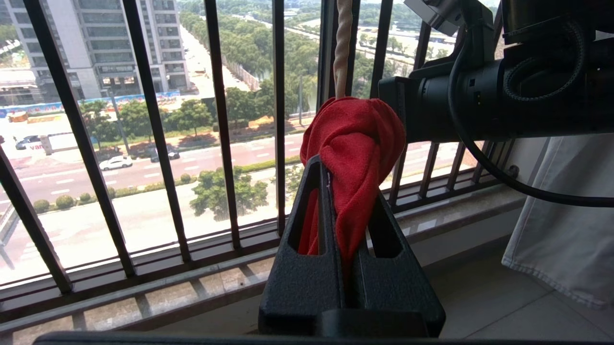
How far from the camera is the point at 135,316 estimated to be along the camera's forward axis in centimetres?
47.0

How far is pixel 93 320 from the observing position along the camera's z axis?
18.46 inches

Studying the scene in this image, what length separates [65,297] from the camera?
463mm

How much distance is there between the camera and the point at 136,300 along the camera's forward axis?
48.4cm

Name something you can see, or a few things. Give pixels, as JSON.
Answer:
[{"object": "garment", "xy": [354, 133]}]

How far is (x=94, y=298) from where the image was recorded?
47.7 cm

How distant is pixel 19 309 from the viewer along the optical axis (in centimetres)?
45.3

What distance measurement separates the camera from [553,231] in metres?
0.344
